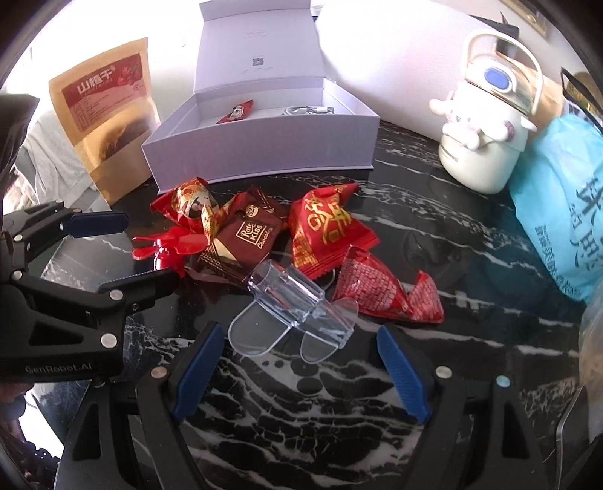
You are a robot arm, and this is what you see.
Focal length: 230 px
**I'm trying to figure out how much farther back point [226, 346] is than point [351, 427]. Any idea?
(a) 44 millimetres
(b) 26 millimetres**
(b) 26 millimetres

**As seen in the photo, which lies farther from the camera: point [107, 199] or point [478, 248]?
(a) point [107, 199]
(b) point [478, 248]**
(a) point [107, 199]

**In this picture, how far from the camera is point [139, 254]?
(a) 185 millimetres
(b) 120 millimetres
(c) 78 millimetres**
(b) 120 millimetres

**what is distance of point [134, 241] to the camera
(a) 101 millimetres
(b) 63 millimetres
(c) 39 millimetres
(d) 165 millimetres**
(d) 165 millimetres

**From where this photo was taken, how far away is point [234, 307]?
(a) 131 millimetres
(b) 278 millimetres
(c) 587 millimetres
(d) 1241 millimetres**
(a) 131 millimetres

